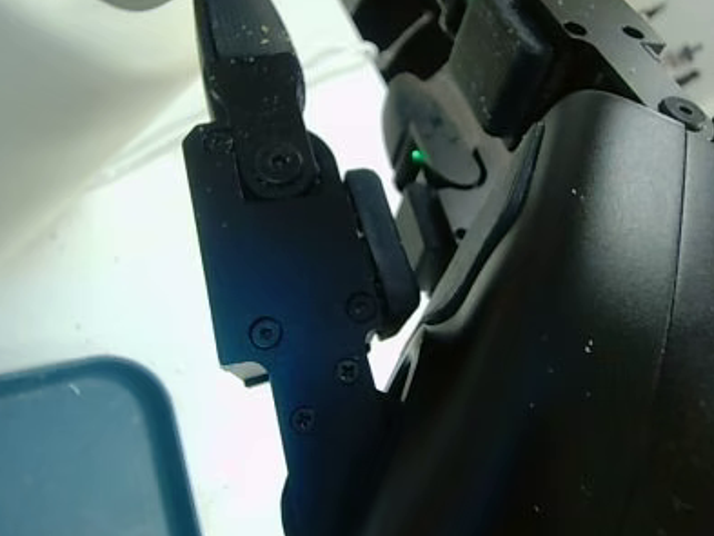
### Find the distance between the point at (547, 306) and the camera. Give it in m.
About 0.061 m.

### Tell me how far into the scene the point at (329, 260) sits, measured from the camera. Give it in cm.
About 7.7 cm.

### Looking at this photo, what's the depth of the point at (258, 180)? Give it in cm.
About 8.0 cm.

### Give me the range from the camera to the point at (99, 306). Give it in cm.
About 28.5 cm.

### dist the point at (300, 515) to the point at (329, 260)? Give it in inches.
About 1.2 in.

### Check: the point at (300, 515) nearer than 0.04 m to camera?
Nope.

